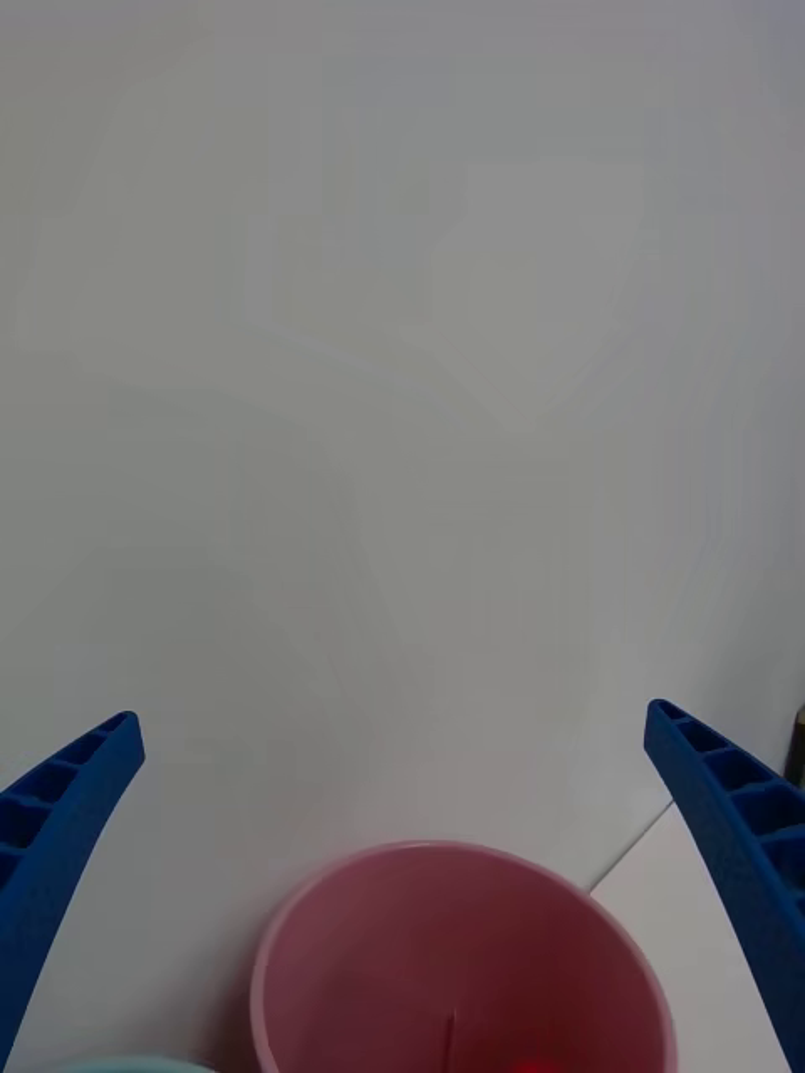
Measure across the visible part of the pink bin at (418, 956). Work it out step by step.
Physical span ≈ 16.5 cm
Opposite edges: (257, 958), (643, 958)
Span in pixels = 643 - 257 = 386 px
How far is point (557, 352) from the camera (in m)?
0.374
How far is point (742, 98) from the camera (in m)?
0.468
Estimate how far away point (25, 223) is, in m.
0.174
